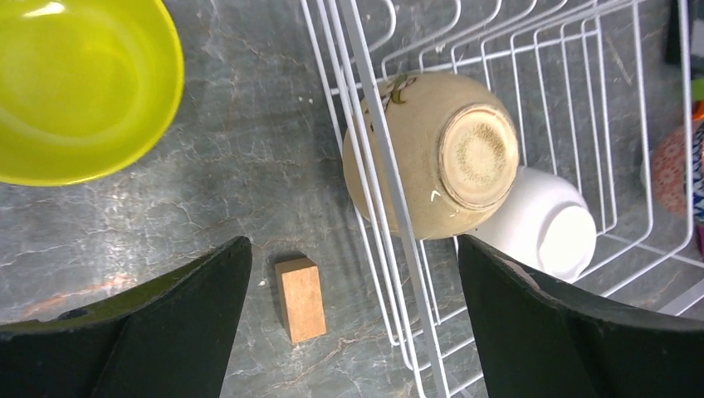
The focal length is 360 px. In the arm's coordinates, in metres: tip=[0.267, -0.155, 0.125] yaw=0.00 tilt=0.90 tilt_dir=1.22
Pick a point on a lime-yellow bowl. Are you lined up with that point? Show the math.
Lime-yellow bowl: pixel (91, 57)
Spot straight below the gripper: (290, 218)
Gap right in the picture ≈ -0.111 m
Gap up in the picture ≈ 0.094 m
Picture right, in the arm's axes = (cos(yaw), sin(yaw)) = (cos(0.00), sin(0.00)) = (1.000, 0.000)
Picture up, in the arm's axes = (-sin(yaw), cos(yaw)) = (0.000, 1.000)
Move = gap right * picture right + gap up * picture up = -0.111 * (1.000, 0.000) + 0.094 * (0.000, 1.000) = (-0.111, 0.094) m
Target = tip + move = (0.267, -0.155) + (-0.111, 0.094) = (0.156, -0.061) m
Distance to move = sqrt((-0.111)^2 + 0.094^2) = 0.145 m
Lined up (within 0.02 m)? 0.145 >= 0.02, so no
